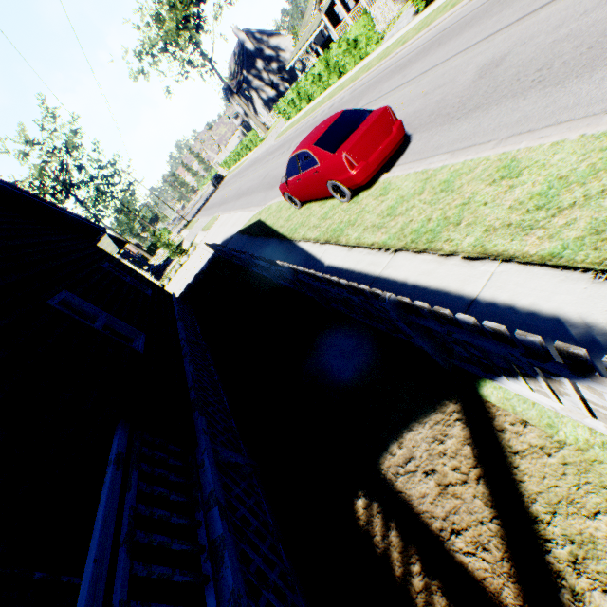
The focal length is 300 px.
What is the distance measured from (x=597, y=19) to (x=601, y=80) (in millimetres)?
1942

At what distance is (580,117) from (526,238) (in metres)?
2.22

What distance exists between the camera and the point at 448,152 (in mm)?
5930

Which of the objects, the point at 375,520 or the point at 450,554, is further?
the point at 375,520

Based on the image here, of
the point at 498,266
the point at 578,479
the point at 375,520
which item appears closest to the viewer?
the point at 578,479

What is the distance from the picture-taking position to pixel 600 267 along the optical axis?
2727mm

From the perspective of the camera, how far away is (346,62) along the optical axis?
2025cm

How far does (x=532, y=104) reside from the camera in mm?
4930

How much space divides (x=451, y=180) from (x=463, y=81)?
4168 mm

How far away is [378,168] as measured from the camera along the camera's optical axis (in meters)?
6.82

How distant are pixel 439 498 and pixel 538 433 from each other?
0.98m

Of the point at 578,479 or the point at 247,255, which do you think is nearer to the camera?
the point at 578,479

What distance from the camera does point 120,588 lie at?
1973 mm

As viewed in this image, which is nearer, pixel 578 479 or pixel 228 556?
pixel 578 479

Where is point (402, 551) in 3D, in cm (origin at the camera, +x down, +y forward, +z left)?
(215, 263, -86)

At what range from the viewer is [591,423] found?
6.68 feet

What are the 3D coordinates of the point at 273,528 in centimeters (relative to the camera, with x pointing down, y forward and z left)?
(267, 359, 35)

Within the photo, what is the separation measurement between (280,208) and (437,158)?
731 cm

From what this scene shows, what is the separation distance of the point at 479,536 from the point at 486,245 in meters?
3.05

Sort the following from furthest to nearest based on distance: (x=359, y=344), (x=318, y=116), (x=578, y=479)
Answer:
(x=318, y=116), (x=359, y=344), (x=578, y=479)

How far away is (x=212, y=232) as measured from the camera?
22.7m

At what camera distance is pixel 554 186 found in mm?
3578

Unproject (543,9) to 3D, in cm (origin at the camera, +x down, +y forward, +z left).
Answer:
(-628, 650, -515)
